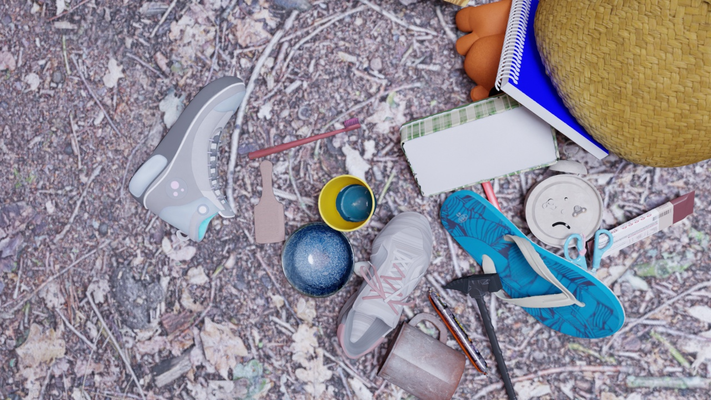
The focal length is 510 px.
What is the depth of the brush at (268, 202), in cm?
83.1
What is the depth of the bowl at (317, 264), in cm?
79.1
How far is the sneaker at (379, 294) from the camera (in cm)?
72.9
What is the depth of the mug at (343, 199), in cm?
75.3
